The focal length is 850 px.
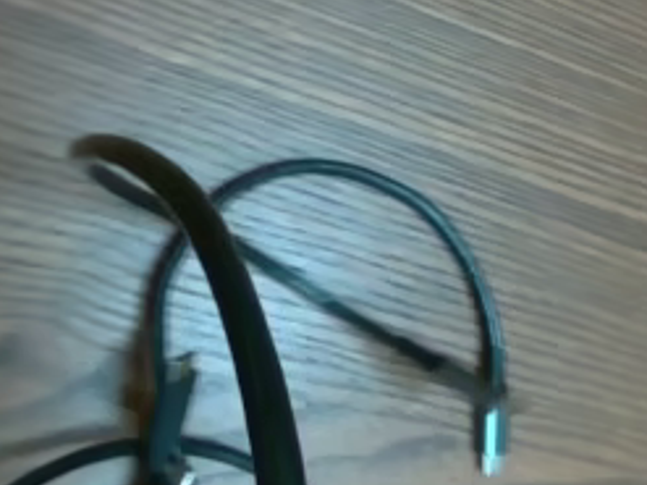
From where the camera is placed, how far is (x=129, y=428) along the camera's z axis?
250mm

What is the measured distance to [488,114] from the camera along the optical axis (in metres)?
0.295

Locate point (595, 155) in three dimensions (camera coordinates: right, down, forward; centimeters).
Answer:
(9.7, -3.0, 30.9)

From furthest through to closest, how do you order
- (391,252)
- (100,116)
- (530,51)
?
1. (530,51)
2. (391,252)
3. (100,116)

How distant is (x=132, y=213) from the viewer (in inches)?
9.97

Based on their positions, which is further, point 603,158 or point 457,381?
point 603,158

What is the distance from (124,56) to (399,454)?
153 millimetres

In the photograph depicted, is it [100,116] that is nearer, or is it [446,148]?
[100,116]

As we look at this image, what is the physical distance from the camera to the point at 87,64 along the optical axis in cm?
25.1

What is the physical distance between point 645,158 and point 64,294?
0.211 metres

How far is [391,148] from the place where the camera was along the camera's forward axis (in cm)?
28.3

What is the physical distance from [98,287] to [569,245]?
0.164 metres

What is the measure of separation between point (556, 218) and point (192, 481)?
0.506 feet

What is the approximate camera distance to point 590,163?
1.012 ft

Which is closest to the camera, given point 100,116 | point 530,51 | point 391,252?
point 100,116

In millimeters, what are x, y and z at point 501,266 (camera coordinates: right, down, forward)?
(61, 9, 295)

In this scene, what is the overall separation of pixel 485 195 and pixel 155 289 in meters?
0.117

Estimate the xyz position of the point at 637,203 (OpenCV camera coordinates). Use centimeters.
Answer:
(11.5, -1.4, 31.5)

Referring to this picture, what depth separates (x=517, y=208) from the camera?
0.977 ft

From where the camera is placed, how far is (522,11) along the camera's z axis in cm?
30.1

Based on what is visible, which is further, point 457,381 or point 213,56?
point 457,381

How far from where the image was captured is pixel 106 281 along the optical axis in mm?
250

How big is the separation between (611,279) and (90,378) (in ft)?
0.610
